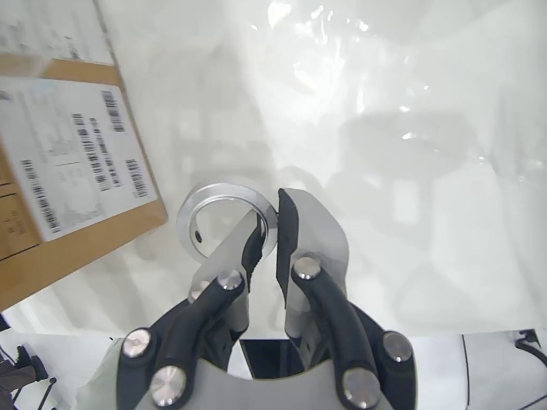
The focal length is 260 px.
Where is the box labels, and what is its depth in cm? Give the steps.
Pixel: (65, 143)
Opposite edges: (46, 78), (100, 220)
Apparent size = √((100 − 46)² + (220 − 78)²) = 152 px
True size ≈ 10.0 cm
Distance = focal length × true size ÷ apparent size = 260 × 10.0 ÷ 152 = 17.1 cm
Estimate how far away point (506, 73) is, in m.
0.123
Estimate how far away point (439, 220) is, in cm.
15.9
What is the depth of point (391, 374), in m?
0.063
